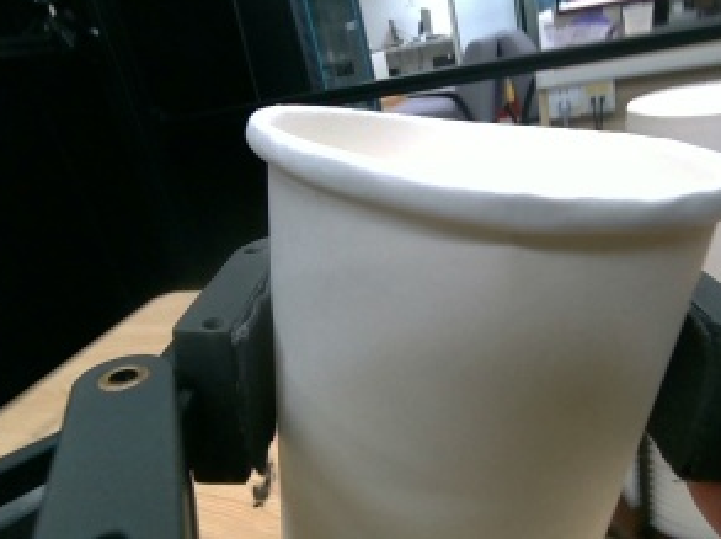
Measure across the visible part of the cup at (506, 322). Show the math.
Actual span ≈ 5.0 cm
Edge pixels: (276, 322), (680, 322)
Span in the image = 680 − 276 = 404 px
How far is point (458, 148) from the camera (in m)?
0.103
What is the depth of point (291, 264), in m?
0.065
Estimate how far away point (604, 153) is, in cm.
9.3
